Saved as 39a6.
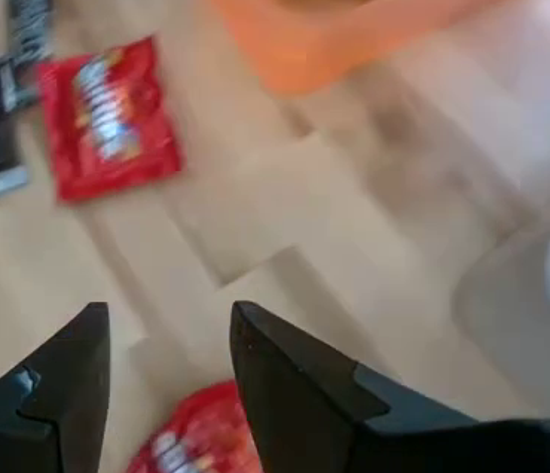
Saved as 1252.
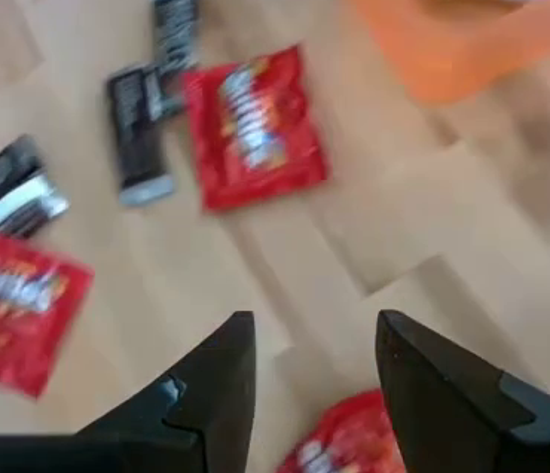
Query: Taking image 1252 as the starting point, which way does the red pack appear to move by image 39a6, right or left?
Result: Left
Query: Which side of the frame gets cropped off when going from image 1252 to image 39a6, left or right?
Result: Left
